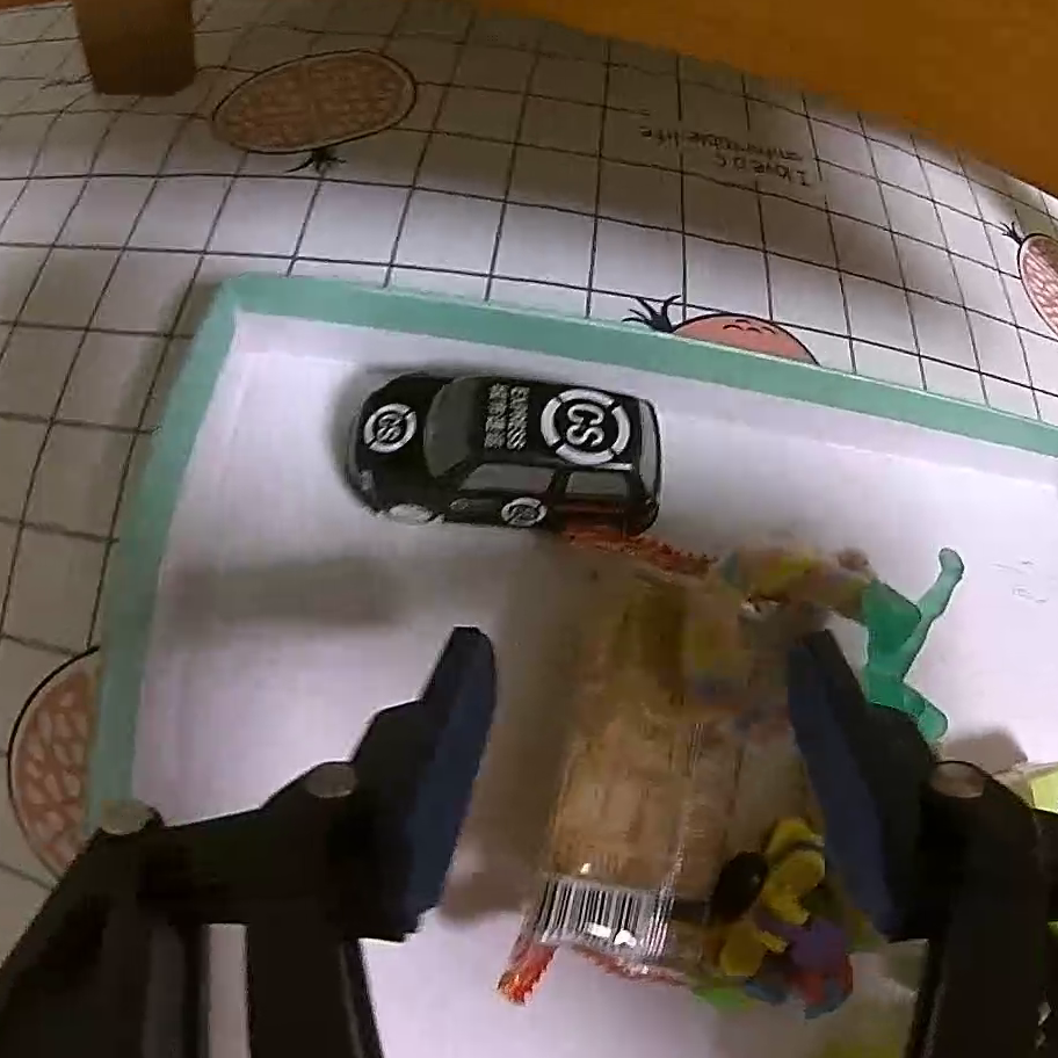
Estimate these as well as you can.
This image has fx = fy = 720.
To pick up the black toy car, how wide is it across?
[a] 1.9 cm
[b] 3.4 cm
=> [b] 3.4 cm
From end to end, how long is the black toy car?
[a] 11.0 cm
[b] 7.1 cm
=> [b] 7.1 cm
